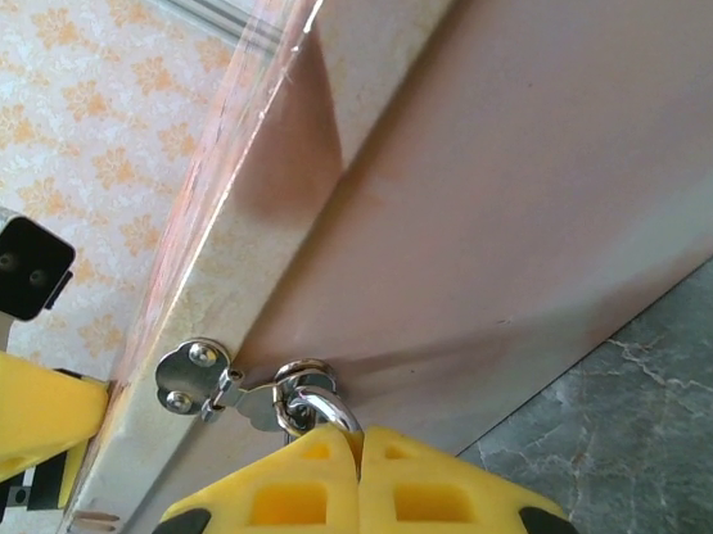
I need to know which of pixel (80, 226) and pixel (433, 460) is farther from the camera.

pixel (80, 226)

Tell me how far into the scene the small metal hasp plate near (193, 378) sits, measured from the camera. [m] Leave out the unit.

0.097

What's the distance to the metallic shackle near (319, 410) from the camera position (m)? Leave out the unit.

0.096

